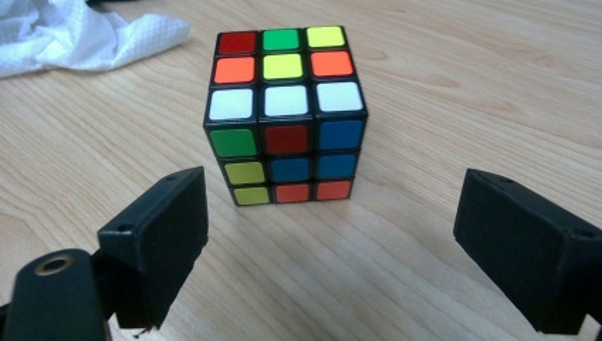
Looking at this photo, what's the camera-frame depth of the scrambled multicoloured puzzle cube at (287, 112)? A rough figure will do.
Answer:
about 10cm
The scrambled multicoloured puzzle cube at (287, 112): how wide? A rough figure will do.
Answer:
about 5cm
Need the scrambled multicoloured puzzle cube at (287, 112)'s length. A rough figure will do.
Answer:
about 7cm
